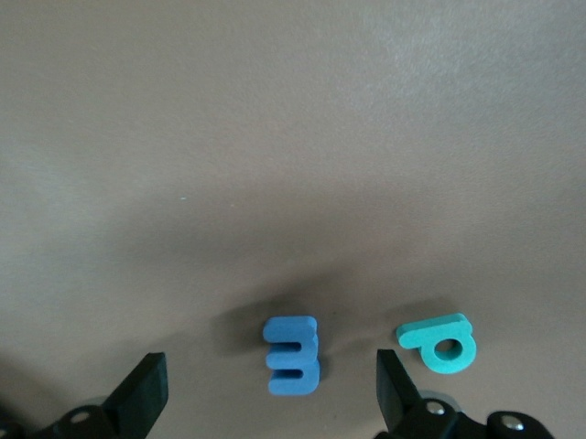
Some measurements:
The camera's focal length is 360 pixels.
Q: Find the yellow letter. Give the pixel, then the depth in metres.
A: Not visible
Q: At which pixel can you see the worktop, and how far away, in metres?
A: (275, 136), 0.148m
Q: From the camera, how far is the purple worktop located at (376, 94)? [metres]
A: Not in the image
